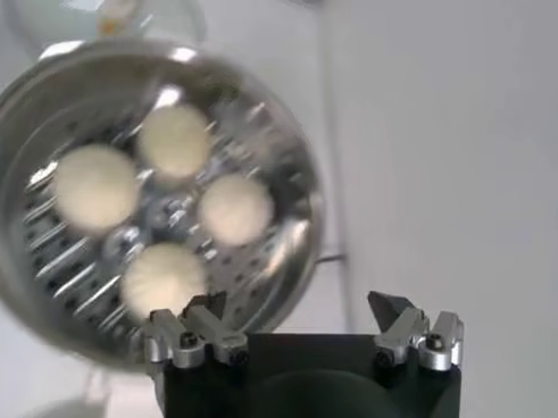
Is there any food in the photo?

Yes, there is.

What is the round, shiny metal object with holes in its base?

It looks like a metal steamer pan.

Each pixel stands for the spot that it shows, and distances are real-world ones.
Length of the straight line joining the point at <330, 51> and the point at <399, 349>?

68.1 centimetres

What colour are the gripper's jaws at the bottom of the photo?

Black and silver

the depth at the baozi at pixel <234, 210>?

38.4 centimetres

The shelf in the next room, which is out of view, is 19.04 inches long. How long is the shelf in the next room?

19.04 inches

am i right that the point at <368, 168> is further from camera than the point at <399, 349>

yes

